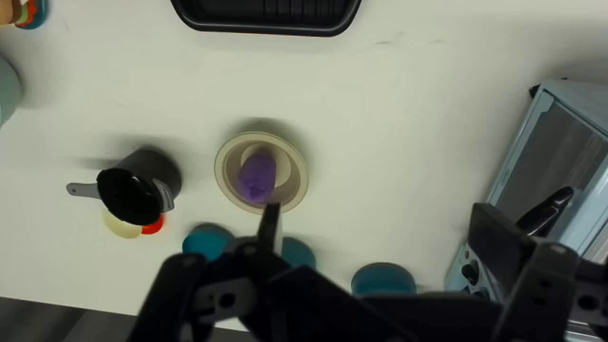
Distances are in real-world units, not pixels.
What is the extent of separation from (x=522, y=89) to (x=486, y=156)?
108 millimetres

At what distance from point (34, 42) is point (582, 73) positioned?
2.549 ft

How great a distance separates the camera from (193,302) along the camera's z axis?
0.09 metres

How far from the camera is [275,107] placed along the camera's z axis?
1.751ft

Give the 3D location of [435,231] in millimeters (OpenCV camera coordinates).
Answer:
(228, 103, 615)

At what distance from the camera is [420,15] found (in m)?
0.44

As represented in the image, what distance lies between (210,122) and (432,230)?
421 millimetres

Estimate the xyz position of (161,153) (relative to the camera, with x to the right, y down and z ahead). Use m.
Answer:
(-0.252, -0.034, 0.607)

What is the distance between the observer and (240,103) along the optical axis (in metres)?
0.54

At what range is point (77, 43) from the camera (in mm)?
521

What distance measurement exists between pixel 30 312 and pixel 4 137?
73.1cm

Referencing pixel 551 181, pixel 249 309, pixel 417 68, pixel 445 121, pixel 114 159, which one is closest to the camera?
pixel 249 309

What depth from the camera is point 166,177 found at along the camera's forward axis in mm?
576

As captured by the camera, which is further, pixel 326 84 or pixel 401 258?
pixel 401 258

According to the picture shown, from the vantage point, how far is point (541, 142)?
0.44 metres

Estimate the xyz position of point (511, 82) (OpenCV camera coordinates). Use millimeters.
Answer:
(277, -121, 469)

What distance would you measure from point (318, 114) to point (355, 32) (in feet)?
0.42

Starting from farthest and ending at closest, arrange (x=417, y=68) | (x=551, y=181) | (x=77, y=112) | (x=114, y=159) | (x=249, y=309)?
(x=114, y=159)
(x=77, y=112)
(x=417, y=68)
(x=551, y=181)
(x=249, y=309)

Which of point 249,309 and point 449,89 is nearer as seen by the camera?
point 249,309

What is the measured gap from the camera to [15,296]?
0.92 meters

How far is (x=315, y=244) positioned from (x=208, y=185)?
0.23 metres

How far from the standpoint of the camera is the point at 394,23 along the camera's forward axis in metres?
0.45

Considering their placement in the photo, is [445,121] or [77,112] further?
[77,112]
